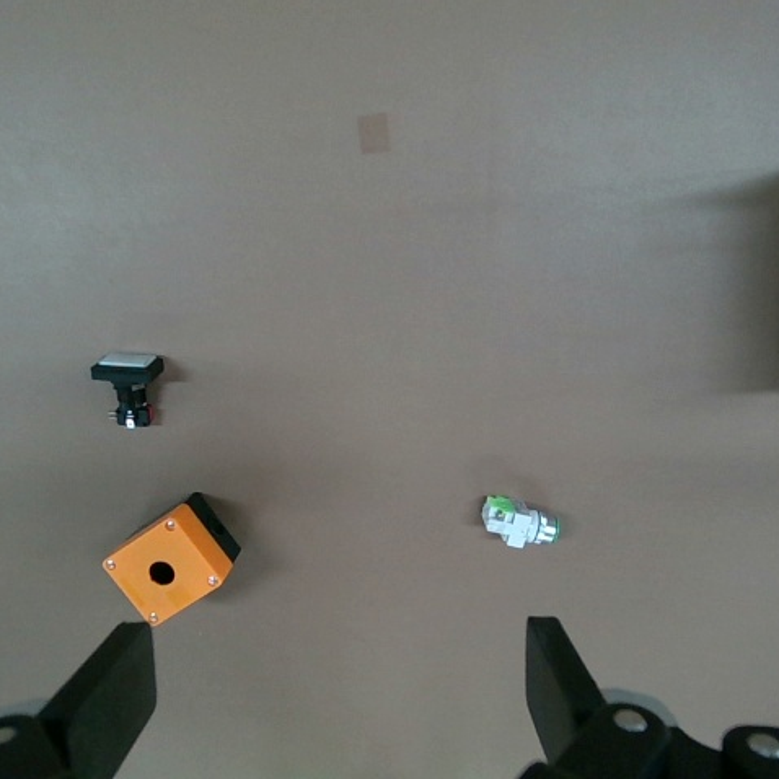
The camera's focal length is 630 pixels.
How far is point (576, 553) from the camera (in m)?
0.573
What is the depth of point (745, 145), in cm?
49.1
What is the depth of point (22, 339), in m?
0.548
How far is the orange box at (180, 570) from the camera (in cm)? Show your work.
Actual size ≈ 7.4 cm
Opposite edges: (148, 526), (200, 597)
Size in pixels = √((200 − 148)² + (597 − 526)²) = 88 px
Distance = focal length × actual size / size in pixels = 630 × 7.4 / 88 = 53.0 cm
